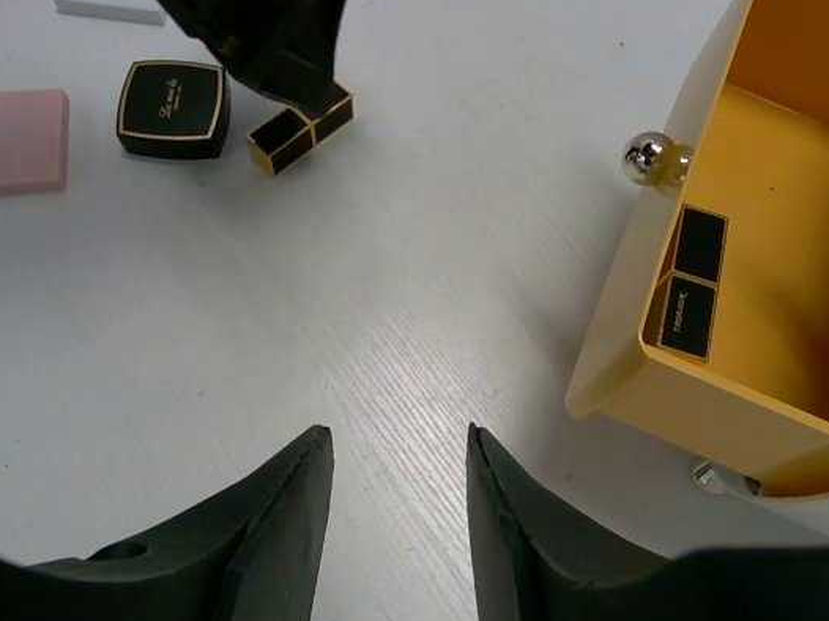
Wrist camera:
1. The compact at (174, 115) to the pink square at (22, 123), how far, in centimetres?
Best guess: 9.9 centimetres.
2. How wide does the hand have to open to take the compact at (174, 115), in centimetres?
Best guess: 7.0 centimetres.
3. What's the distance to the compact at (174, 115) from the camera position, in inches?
Around 15.6 inches.
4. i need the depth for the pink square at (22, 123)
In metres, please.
That's 0.398 metres.
